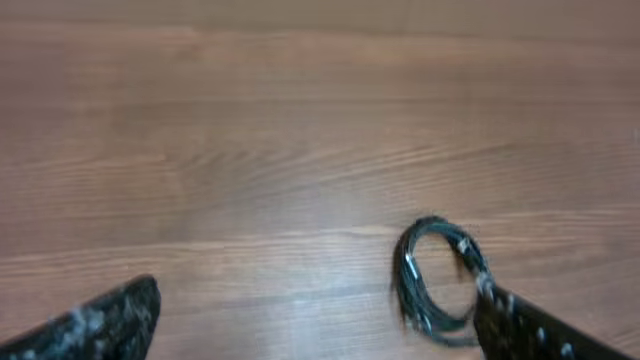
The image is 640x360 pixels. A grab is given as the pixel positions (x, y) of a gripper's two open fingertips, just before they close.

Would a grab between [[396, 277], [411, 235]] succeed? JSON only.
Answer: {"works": false, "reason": "too_narrow"}

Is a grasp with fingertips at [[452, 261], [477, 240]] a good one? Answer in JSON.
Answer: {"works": true}

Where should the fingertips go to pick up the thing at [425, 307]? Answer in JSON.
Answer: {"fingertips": [[402, 220], [421, 250]]}

